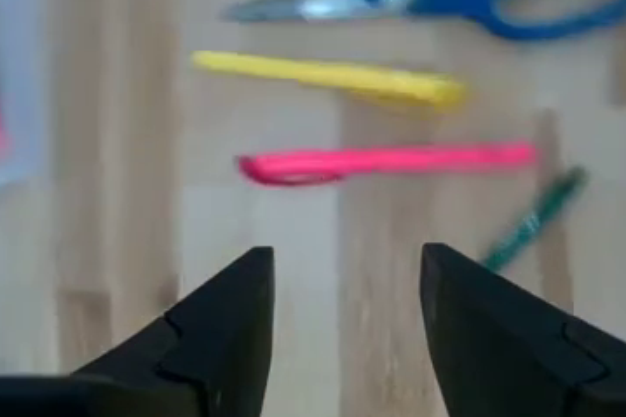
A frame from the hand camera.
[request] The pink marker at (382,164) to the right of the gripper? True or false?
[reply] True
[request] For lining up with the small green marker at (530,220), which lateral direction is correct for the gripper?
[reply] Right
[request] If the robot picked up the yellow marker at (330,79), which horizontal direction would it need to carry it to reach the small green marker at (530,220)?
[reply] Right
